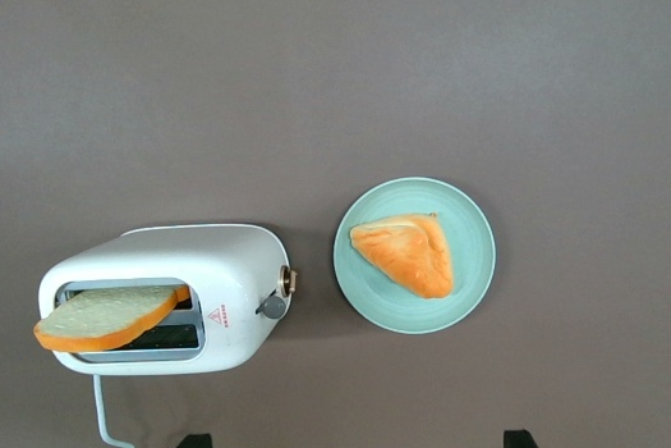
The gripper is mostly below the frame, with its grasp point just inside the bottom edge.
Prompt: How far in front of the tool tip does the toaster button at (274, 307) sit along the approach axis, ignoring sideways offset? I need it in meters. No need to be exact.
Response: 0.35 m

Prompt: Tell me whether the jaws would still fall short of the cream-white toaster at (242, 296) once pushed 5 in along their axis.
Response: yep

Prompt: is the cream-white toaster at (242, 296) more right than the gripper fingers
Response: nope

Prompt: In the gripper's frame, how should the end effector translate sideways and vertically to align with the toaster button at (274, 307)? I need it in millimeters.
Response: left by 115 mm, then down by 42 mm

